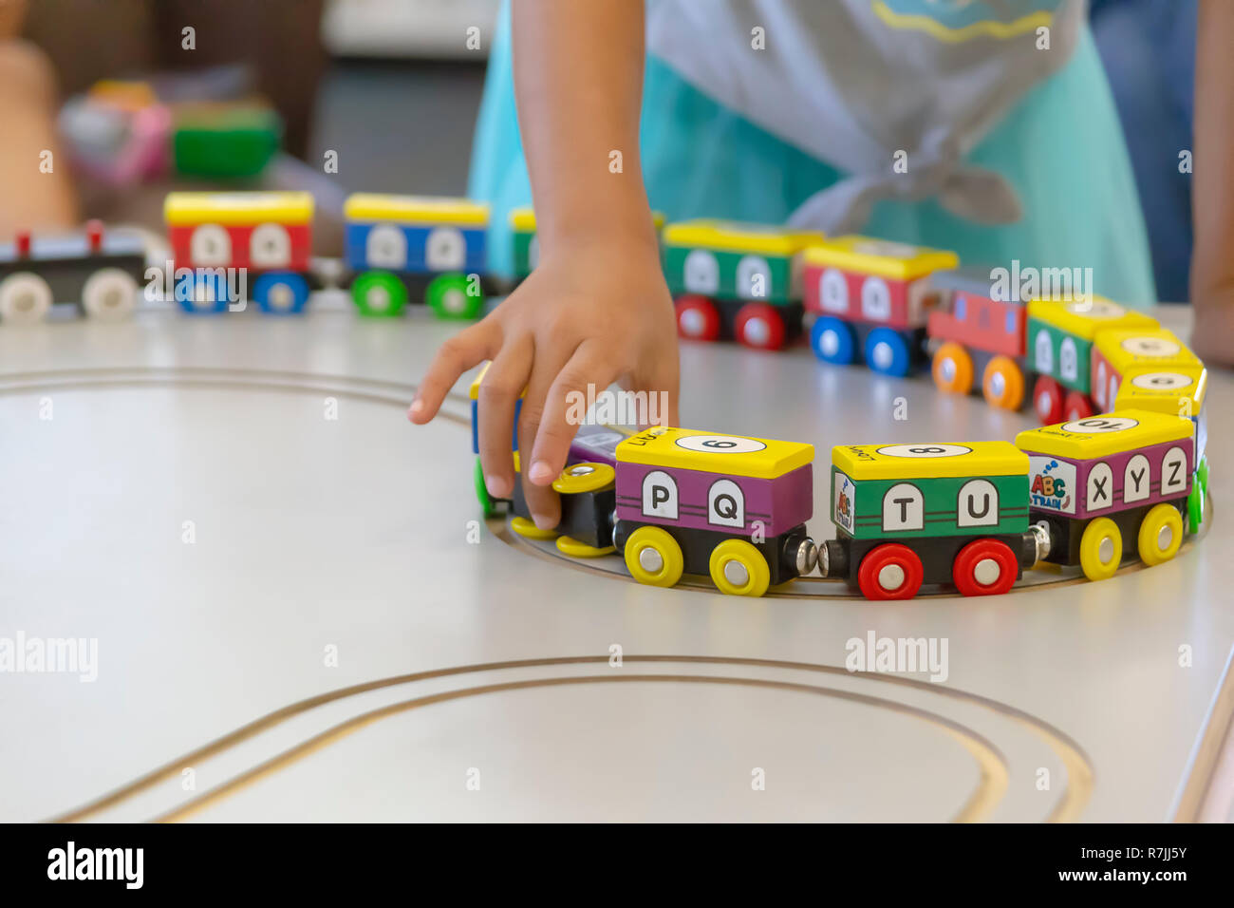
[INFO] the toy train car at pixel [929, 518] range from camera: 77 cm
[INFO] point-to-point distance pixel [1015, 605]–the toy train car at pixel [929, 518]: 4 cm
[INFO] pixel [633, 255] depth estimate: 88 cm
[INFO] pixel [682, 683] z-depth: 70 cm
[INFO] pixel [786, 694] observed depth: 70 cm
